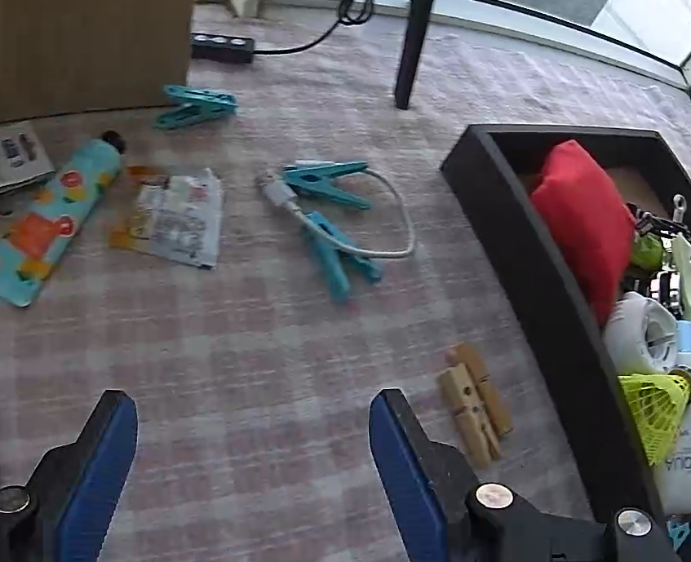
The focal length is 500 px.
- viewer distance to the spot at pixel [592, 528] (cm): 7.5
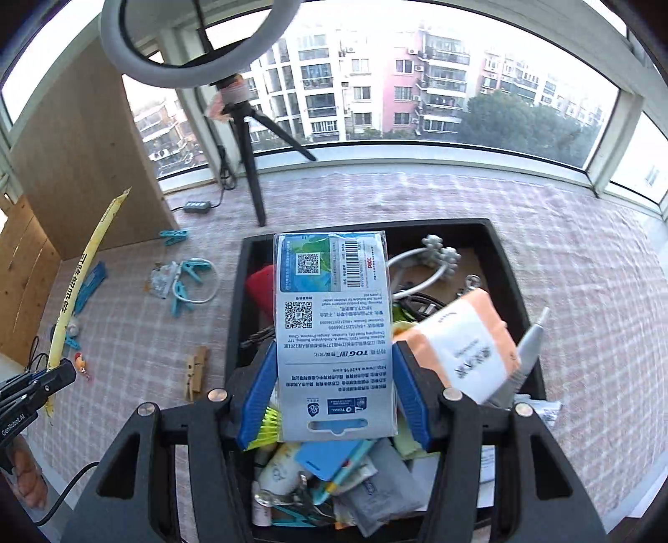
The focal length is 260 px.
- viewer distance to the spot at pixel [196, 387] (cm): 25.2
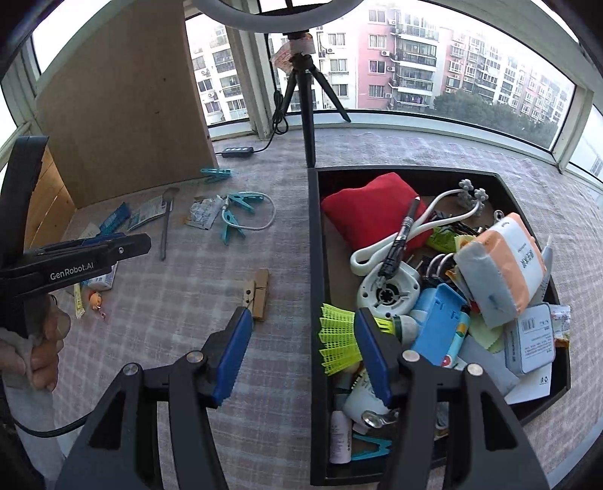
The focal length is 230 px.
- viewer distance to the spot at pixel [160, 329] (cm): 24.7
